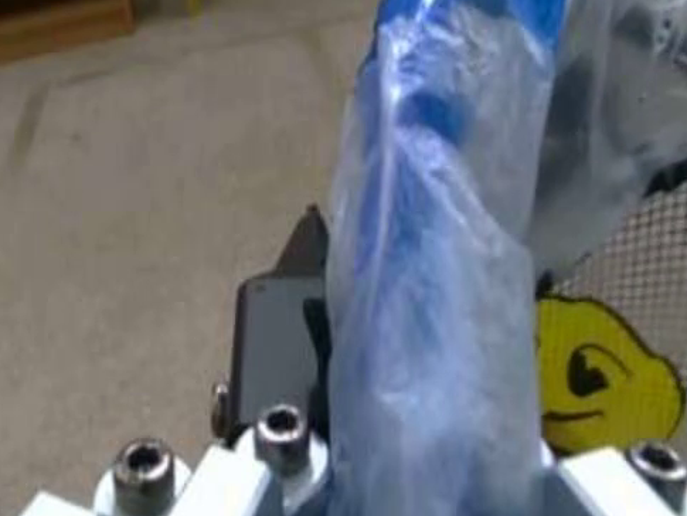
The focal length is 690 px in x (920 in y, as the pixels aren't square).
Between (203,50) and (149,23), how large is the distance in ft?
1.050

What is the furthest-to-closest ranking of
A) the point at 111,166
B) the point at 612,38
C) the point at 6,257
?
the point at 111,166 → the point at 6,257 → the point at 612,38

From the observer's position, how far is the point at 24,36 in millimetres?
1688

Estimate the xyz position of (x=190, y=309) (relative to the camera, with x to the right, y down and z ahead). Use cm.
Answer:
(-18.8, 4.7, 83.6)

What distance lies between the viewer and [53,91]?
1495 mm

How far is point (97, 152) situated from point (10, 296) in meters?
0.372

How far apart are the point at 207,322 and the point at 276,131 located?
0.459 metres

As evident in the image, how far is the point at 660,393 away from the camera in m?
0.209

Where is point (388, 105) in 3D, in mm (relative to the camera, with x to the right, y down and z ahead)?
(7, -17, 103)

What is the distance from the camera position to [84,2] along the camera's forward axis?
5.700 ft

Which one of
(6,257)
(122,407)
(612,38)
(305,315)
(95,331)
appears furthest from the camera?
(6,257)

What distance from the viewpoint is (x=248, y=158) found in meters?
1.134

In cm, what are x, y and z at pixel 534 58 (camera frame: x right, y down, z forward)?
(2.8, -2.2, 10.5)

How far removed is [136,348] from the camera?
78.8 cm

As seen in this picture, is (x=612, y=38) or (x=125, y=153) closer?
(x=612, y=38)

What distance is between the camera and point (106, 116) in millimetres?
1344

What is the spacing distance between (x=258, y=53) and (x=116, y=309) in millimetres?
780

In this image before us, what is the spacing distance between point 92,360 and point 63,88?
88.3 cm

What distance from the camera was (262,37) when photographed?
5.250 ft

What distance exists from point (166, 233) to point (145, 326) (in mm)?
183

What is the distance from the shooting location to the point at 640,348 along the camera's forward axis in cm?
20.7

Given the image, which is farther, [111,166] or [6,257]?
[111,166]

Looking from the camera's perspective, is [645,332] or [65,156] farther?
[65,156]
